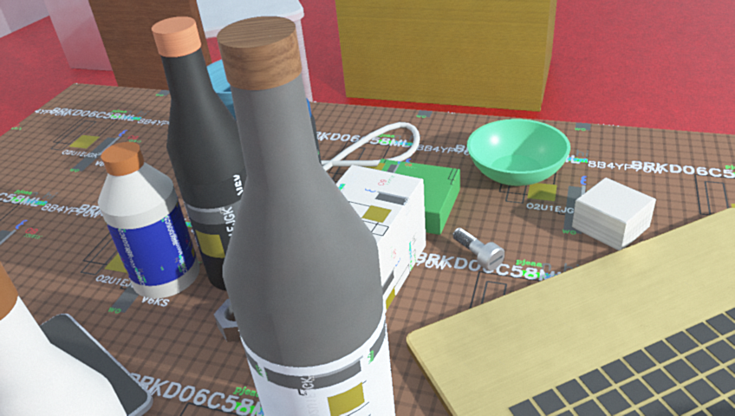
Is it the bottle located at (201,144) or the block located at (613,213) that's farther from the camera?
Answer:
It would be the block.
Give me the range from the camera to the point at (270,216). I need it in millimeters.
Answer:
Maybe 275 millimeters.
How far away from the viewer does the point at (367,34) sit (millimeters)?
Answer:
Its depth is about 2224 millimeters.
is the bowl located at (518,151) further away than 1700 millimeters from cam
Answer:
no
